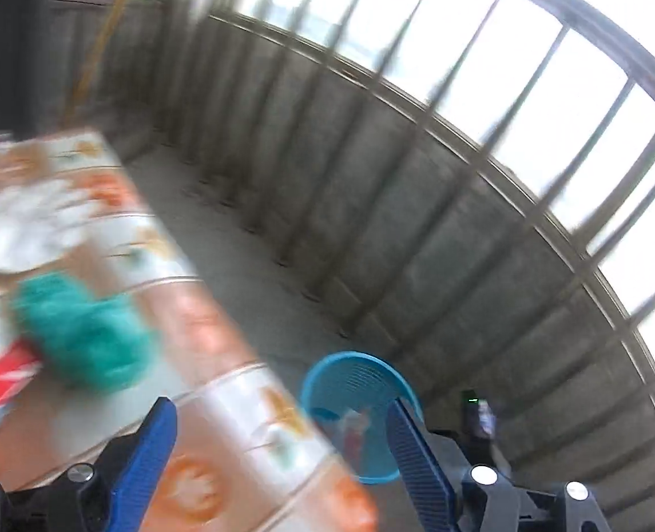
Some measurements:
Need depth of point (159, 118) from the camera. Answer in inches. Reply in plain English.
From the viewpoint of this photo, point (159, 118) is 51.0 inches away.
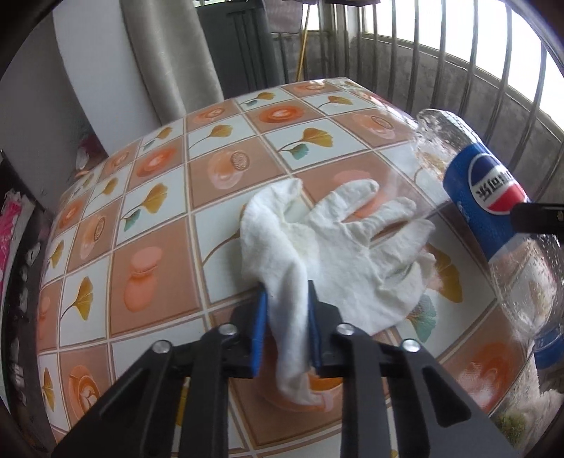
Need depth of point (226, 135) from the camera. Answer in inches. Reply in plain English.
From the viewpoint of this photo, point (226, 135) is 10.3 inches away.
